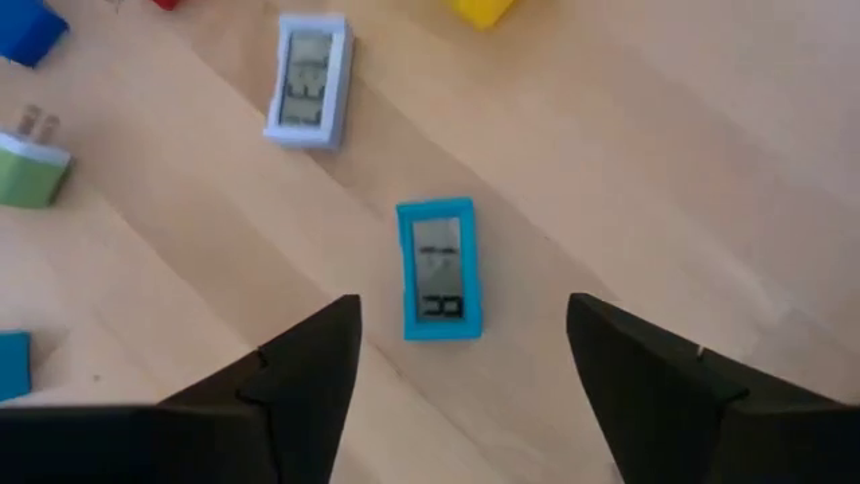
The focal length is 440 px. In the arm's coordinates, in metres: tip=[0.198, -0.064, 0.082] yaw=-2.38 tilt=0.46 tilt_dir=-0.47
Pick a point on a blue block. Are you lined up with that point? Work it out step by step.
Blue block: pixel (34, 27)
Where the gripper would land: (483, 294)
Error right in the image: about -0.239 m
Error up in the image: about 0.141 m
Image right, in the arm's axes = (cos(yaw), sin(yaw)) = (cos(-2.38), sin(-2.38)) = (-0.724, -0.690)
Image up, in the arm's axes = (-sin(yaw), cos(yaw)) = (0.690, -0.724)
Move = error right * image right + error up * image up = -0.239 * (-0.724, -0.690) + 0.141 * (0.690, -0.724) = (0.270, 0.063) m
Target = tip + move = (0.198, -0.064) + (0.270, 0.063) = (0.468, -0.001) m
Distance to move = sqrt(0.270^2 + 0.063^2) = 0.277 m
Lined up (within 0.02 m)? 0.277 >= 0.02, so no
